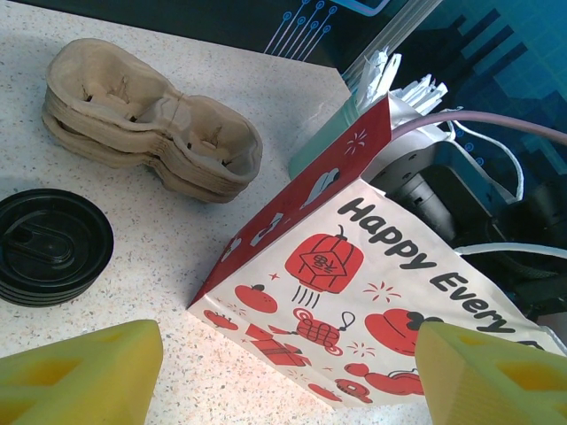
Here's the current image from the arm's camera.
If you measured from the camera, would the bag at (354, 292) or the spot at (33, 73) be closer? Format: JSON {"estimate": "bag at (354, 292)"}
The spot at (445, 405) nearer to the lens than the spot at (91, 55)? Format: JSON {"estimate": true}
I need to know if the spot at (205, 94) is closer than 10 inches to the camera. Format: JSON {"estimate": false}
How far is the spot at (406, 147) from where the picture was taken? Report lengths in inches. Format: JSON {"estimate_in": 9.9}
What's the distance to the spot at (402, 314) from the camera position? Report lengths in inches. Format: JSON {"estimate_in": 9.2}
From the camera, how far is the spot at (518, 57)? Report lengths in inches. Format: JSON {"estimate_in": 24.5}
